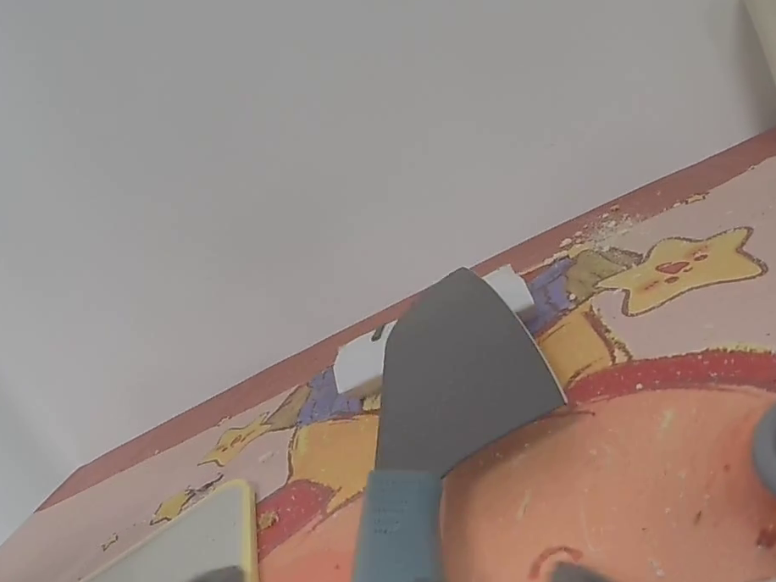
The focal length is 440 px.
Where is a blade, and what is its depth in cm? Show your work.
Location: (466, 376)
Opposite edges: (380, 414), (525, 328)
Apparent span = sqrt((525 - 380)^2 + (414 - 328)^2) = 169 px
Real span: about 5.9 cm
Distance = focal length * real span / apparent span = 440 * 5.9 / 169 = 15.4 cm
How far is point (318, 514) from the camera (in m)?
0.17
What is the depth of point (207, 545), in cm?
18.8
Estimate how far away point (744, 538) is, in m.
0.07
